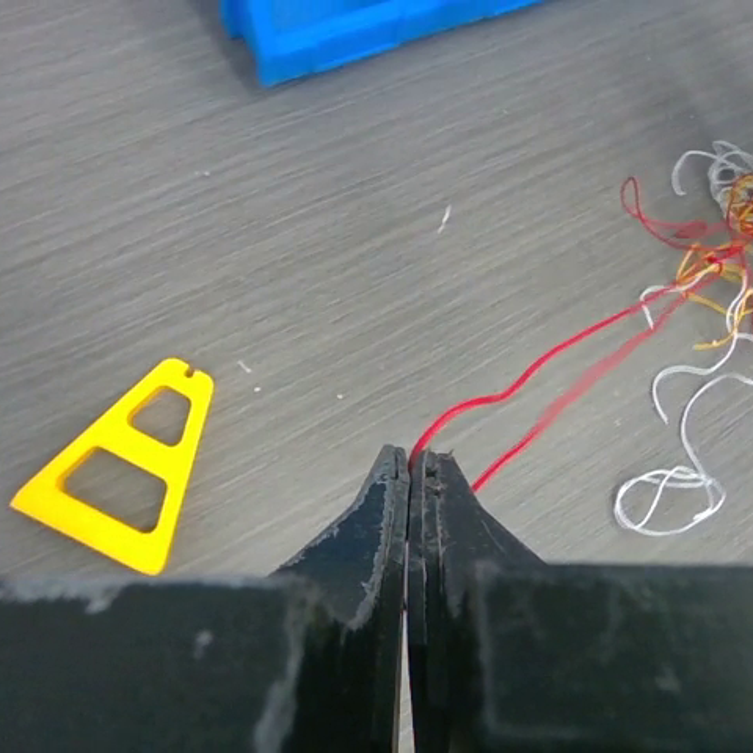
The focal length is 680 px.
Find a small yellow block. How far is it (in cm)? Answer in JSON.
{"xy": [138, 548], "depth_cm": 41.1}
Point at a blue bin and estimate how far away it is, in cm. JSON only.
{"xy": [308, 35], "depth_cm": 46.5}
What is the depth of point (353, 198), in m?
0.508
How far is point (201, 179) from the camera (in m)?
0.485
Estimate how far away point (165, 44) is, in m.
0.501
